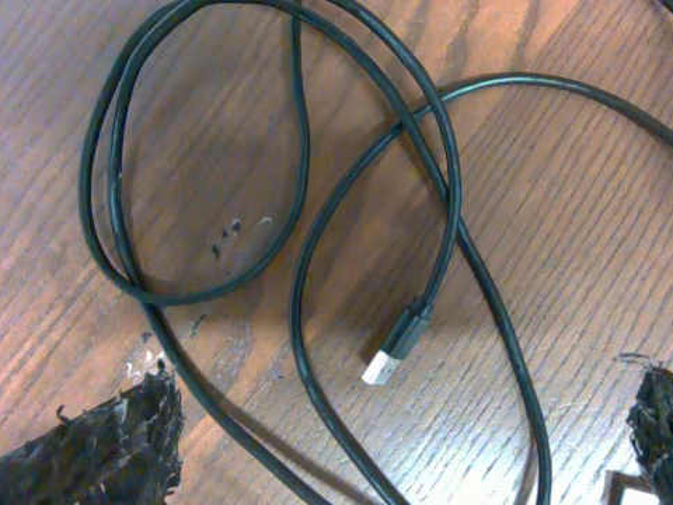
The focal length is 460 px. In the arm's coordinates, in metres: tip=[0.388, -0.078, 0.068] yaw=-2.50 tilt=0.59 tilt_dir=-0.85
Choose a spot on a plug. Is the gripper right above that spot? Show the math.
Plug: pixel (412, 321)
Going straight down, the gripper lands at: (409, 376)
Gap right in the picture ≈ 0.001 m
Gap up in the picture ≈ 0.020 m
Picture right, in the arm's axes = (cos(yaw), sin(yaw)) = (cos(-2.50), sin(-2.50)) = (-0.801, -0.598)
Picture up, in the arm's axes = (-sin(yaw), cos(yaw)) = (0.598, -0.801)
Move = gap right × picture right + gap up × picture up = 0.001 × (-0.801, -0.598) + 0.020 × (0.598, -0.801) = (0.011, -0.017) m
Target = tip + move = (0.388, -0.078) + (0.011, -0.017) = (0.399, -0.095) m
Distance to move = √(0.011² + (-0.017)²) = 0.02025 m
Lined up (within 0.02 m)? 0.02025 ≥ 0.02, so no
